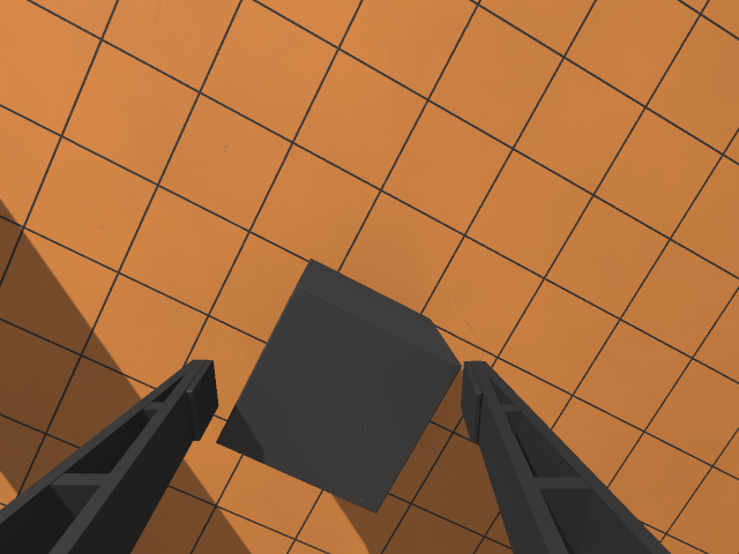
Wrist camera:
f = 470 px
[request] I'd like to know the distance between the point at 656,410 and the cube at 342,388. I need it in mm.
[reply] Straight line: 146 mm.
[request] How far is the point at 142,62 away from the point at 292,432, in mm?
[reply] It's about 136 mm.
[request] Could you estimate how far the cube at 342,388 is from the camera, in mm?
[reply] About 134 mm.
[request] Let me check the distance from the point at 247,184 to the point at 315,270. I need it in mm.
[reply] roughly 44 mm
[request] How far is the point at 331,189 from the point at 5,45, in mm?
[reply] Approximately 122 mm.
